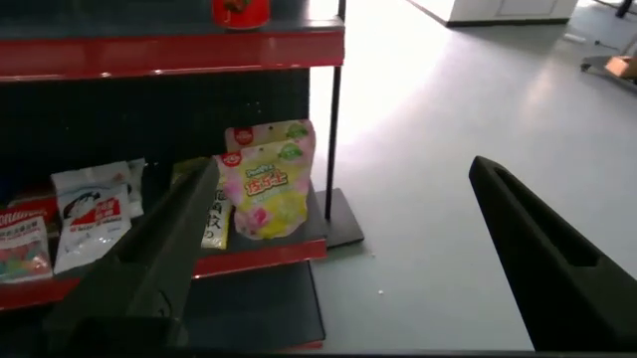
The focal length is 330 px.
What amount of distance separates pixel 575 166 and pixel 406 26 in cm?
198.9

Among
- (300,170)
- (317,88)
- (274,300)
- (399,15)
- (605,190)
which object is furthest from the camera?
(399,15)

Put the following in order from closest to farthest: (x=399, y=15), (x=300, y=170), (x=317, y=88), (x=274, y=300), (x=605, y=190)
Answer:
(x=300, y=170) → (x=274, y=300) → (x=605, y=190) → (x=317, y=88) → (x=399, y=15)

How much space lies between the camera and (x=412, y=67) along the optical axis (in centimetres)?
249.6

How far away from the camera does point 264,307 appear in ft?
3.237

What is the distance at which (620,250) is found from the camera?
145.6cm

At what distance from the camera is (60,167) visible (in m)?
0.776

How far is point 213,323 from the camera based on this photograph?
94.6cm

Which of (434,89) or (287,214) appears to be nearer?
(287,214)

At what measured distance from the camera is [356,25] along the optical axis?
9.980 ft

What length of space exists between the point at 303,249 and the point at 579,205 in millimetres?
1631

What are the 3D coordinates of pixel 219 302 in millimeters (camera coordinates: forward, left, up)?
(984, 302, -365)

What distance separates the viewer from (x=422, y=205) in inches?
59.88

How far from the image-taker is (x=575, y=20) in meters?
3.522

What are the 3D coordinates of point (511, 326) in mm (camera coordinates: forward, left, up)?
(1157, -670, -510)

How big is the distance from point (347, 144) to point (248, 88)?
1092 mm

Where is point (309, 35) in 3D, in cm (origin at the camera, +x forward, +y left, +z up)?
(38.5, 1.3, 17.2)

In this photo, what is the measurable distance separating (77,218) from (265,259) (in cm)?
37.9

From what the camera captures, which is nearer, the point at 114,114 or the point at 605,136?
the point at 114,114

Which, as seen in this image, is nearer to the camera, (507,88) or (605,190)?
(605,190)

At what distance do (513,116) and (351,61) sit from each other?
1.183m

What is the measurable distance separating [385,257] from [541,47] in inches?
110.91

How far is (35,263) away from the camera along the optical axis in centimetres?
60.0
